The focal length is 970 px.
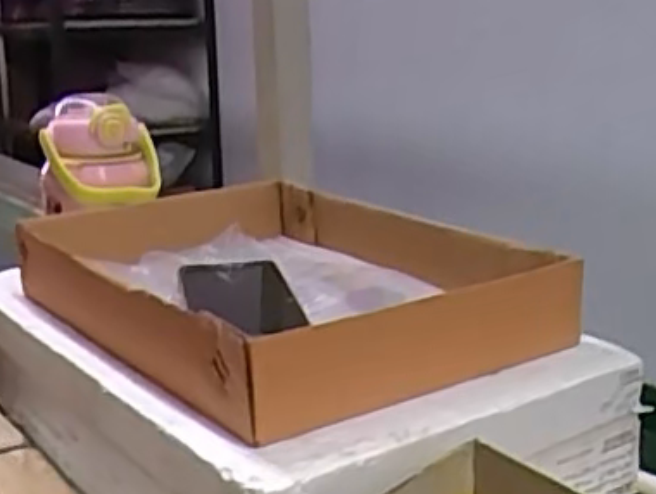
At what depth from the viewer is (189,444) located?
489 millimetres

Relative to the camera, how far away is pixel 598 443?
1.898 feet

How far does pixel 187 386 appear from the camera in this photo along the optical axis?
0.53 metres

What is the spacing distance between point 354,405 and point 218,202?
0.36m

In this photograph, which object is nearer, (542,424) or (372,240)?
(542,424)

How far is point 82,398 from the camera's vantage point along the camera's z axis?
610 mm

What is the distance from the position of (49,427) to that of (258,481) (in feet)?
0.94

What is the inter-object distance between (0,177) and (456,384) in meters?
1.15

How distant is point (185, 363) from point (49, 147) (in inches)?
18.72

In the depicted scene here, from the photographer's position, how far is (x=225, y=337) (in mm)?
475

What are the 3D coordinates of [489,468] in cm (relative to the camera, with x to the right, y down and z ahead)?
(7.8, 10.7, 46.4)

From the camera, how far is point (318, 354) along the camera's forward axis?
1.593 feet

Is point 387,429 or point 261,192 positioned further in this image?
point 261,192

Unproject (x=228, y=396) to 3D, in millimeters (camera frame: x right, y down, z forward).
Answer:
(-50, 76, 489)

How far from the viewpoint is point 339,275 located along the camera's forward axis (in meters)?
0.73

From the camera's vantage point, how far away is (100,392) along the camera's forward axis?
1.890ft

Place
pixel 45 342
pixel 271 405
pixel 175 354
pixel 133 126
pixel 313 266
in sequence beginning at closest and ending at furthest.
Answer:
1. pixel 271 405
2. pixel 175 354
3. pixel 45 342
4. pixel 313 266
5. pixel 133 126

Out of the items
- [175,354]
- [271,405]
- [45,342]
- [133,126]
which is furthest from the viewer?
[133,126]

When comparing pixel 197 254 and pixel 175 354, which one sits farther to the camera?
pixel 197 254

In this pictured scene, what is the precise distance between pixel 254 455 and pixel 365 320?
9.0cm

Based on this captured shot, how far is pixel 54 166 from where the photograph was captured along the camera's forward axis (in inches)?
37.04

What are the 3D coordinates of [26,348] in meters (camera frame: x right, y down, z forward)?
(-0.217, 0.073, 0.696)

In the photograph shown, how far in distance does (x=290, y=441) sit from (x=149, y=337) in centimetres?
13.3
